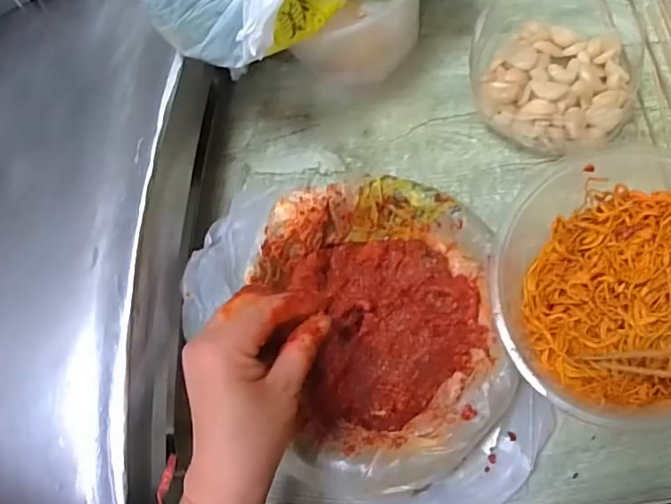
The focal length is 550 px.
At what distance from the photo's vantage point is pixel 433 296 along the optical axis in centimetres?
42.1

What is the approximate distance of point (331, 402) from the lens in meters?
0.42

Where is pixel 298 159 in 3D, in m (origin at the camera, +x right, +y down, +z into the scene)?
(-0.037, -0.088, 0.525)

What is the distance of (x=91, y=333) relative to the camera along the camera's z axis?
389 millimetres

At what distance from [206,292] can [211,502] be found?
8.12 inches

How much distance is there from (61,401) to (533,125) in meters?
0.44

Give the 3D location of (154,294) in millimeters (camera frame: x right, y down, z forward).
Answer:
(-151, 36, 437)

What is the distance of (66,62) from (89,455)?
0.39 m

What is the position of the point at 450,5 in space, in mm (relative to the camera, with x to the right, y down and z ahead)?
(113, -260, 529)

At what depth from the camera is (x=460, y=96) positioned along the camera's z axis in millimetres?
486

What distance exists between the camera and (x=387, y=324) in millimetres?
426

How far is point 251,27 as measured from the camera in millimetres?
327

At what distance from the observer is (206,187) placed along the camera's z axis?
1.806 ft

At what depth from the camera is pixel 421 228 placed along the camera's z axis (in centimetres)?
41.3

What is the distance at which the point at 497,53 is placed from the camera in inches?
17.96
